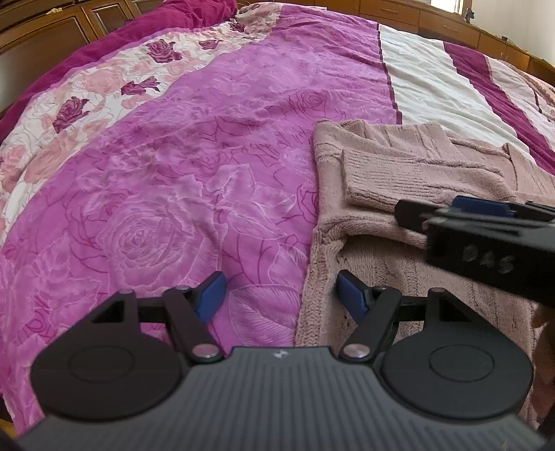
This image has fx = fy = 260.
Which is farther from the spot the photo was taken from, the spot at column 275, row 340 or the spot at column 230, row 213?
The spot at column 230, row 213.
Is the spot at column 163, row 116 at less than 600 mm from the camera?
Yep.
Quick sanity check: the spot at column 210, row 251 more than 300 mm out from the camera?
Nope.
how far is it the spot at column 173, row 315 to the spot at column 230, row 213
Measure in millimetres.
120 mm.
